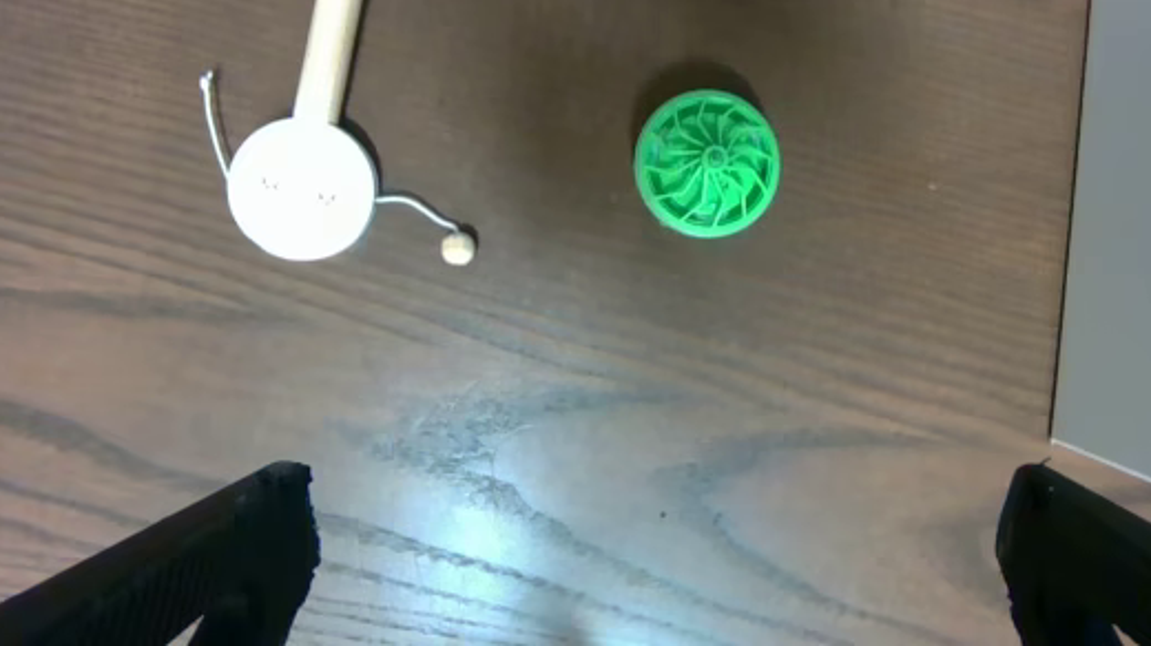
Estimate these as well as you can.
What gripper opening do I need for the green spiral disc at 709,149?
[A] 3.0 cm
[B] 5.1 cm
B
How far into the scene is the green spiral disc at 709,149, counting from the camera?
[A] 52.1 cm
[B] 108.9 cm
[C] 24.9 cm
C
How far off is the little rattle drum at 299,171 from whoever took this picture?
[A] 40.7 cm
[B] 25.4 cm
B
